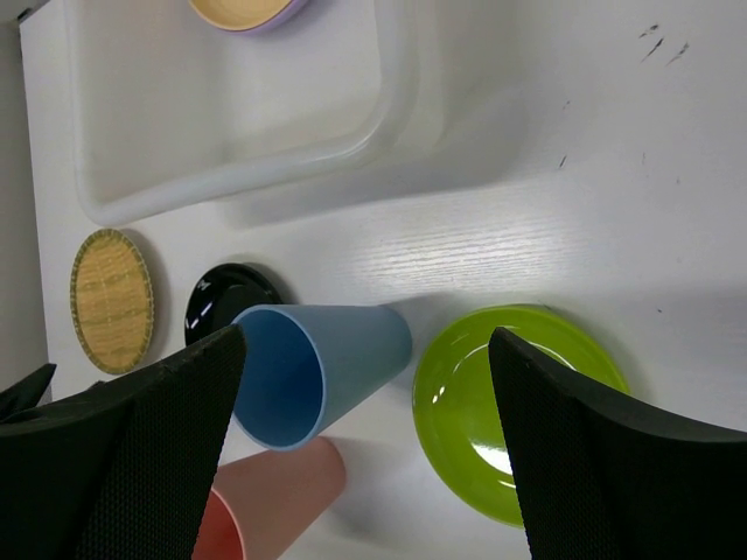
> If you were moving the black plate @ (231, 288) instead, would you move it left or right, as the camera sees it, to put it dead centre?
(A) left (B) right
(B)
> To get the black plate @ (231, 288) out of the picture by the shortest sideways route, do I slide it left or right?
(A) right (B) left
(B)
